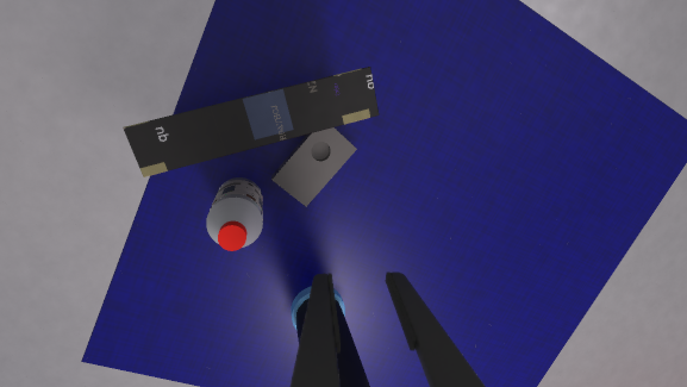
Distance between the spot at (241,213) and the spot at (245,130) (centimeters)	11.7 centimeters
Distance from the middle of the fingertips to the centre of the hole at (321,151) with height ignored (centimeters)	4.5 centimeters
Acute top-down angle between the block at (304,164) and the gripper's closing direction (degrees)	49 degrees
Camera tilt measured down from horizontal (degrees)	69 degrees
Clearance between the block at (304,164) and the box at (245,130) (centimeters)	0.7 centimeters
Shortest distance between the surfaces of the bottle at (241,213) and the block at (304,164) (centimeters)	2.4 centimeters
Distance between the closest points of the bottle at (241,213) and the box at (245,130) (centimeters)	5.9 centimeters
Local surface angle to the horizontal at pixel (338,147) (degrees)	0 degrees
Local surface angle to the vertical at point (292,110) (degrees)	90 degrees
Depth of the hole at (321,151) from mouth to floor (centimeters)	1.1 centimeters
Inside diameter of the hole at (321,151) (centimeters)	2.8 centimeters
